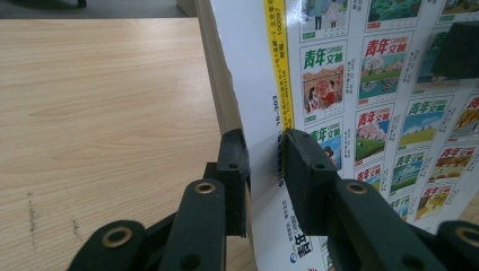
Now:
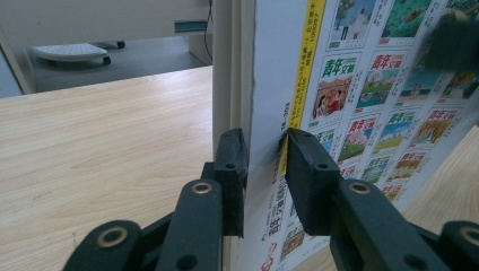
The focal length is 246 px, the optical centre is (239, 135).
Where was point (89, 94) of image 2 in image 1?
[56, 30]
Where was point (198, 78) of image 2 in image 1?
[188, 29]
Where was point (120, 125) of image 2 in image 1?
[93, 71]
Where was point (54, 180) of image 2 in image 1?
[6, 127]
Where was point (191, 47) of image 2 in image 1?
[179, 2]
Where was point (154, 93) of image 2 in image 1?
[136, 39]
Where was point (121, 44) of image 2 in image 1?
out of view
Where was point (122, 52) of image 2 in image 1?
out of view
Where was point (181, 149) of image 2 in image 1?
[166, 106]
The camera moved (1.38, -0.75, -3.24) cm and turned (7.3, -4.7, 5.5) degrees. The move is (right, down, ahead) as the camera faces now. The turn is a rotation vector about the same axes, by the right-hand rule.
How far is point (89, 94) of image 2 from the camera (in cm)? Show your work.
Same point in image 1: (56, 30)
Lens distortion: small
With the camera's turn undone = (56, 30) rotated by (-7.3, 4.7, -5.5) degrees = (85, 85)
Shift in y = 85 - 94 = -9 px, too small to triangulate
Depth ≈ 36.8 cm
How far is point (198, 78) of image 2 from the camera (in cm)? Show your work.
Same point in image 1: (188, 29)
Lens distortion: small
With the camera's turn undone = (188, 29) rotated by (-7.3, 4.7, -5.5) degrees = (203, 70)
Shift in y = 70 - 78 = -8 px, too small to triangulate
Depth ≈ 45.2 cm
